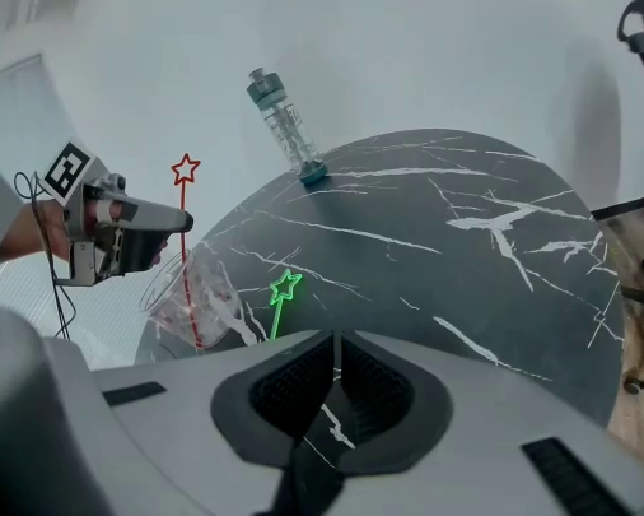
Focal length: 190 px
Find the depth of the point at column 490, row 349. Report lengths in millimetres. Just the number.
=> 88
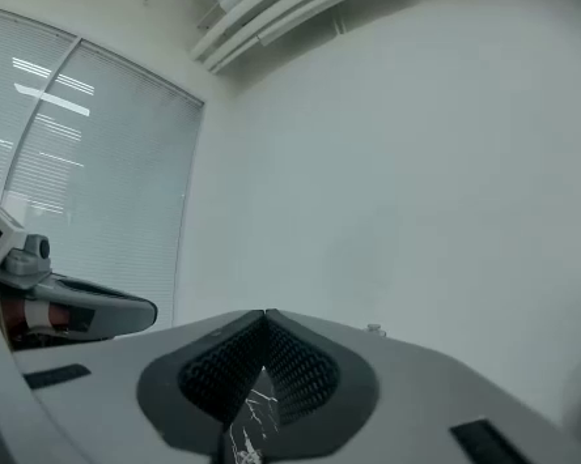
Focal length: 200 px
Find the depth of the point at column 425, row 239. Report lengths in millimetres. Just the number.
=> 717
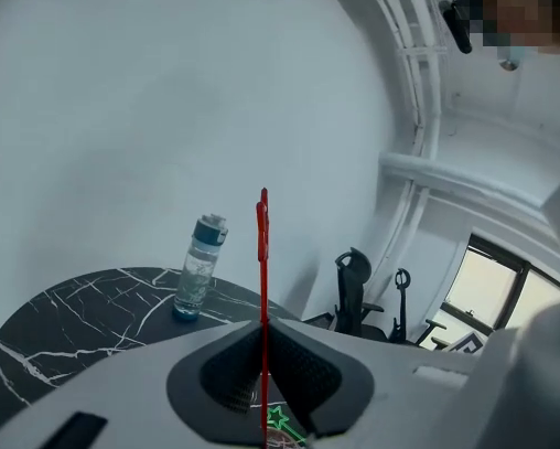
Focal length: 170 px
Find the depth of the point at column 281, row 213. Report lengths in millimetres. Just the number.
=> 929
